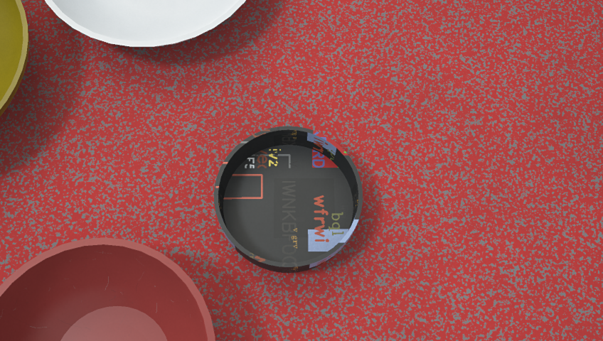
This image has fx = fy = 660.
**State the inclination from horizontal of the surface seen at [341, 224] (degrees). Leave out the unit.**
0

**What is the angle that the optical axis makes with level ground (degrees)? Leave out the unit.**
69

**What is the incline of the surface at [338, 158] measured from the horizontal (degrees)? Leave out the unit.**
87

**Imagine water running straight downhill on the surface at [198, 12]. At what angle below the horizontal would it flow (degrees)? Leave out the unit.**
22

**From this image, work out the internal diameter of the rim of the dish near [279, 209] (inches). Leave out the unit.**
2.5

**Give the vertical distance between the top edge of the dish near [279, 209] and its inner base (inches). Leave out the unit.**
0.6

